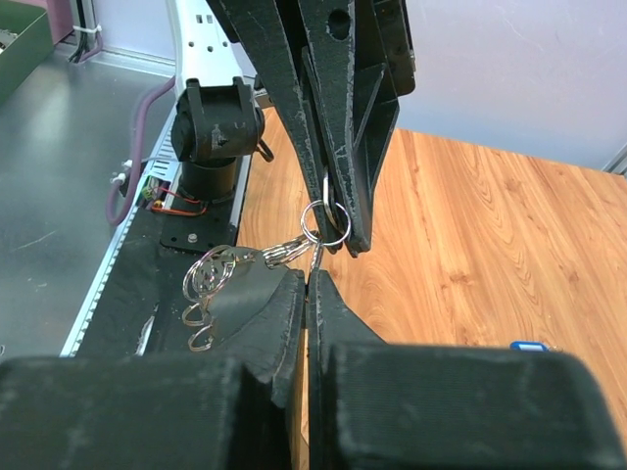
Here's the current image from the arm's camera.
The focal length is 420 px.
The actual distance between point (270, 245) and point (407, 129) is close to 42.3 cm.
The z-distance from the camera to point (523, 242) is 61.2 cm.
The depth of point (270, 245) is 51.3 cm.
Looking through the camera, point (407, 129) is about 79.8 cm away.
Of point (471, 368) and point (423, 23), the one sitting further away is point (423, 23).
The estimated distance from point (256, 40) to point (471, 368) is 14.5 cm.
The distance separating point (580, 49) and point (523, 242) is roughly 35.0 cm.
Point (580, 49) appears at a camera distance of 68.7 cm.
